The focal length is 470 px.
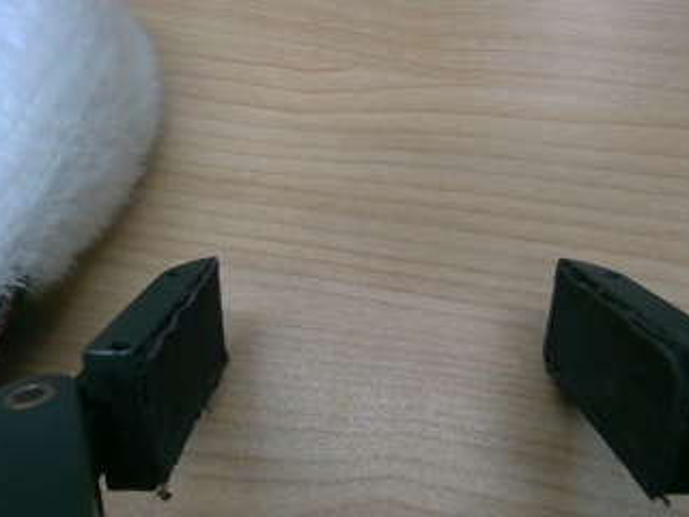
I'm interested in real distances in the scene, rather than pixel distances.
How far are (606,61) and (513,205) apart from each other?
0.07m

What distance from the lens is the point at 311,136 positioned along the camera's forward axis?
0.14 metres

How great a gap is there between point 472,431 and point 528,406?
0.01 meters

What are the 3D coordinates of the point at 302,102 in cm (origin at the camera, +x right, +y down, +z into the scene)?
(-1.3, -4.8, 14.5)

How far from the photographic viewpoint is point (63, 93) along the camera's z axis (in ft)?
0.35

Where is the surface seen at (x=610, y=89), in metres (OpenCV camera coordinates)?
(0.084, -0.053, 0.146)

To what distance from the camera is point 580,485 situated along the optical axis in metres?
0.09

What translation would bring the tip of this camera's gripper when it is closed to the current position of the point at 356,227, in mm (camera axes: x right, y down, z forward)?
(-6, -15, 10)

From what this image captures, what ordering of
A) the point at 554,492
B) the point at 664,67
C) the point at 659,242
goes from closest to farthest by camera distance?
the point at 554,492, the point at 659,242, the point at 664,67

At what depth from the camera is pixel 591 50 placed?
155 millimetres

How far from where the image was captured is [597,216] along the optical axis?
0.12 metres

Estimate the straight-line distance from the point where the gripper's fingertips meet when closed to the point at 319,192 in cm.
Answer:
3.3

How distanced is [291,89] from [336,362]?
3.51 inches

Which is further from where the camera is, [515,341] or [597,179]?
[597,179]

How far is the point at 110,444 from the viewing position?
0.06m

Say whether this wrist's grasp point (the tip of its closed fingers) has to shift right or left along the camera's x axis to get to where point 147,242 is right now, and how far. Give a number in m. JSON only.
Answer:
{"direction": "left", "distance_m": 0.060}

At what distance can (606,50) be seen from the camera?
0.508ft

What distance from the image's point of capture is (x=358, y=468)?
0.311 feet

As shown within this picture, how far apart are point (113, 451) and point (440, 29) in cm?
15.8

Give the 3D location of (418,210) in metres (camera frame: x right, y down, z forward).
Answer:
(0.020, -0.013, 0.125)

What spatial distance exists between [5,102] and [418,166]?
0.10 m

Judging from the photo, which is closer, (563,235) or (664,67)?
(563,235)

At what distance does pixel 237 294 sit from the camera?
0.11 m

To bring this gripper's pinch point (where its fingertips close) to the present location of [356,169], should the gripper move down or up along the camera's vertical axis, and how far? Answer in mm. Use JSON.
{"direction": "up", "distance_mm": 32}

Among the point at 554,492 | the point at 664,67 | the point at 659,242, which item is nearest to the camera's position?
the point at 554,492

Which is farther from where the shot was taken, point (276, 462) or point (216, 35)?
point (216, 35)

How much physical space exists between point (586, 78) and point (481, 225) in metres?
0.07
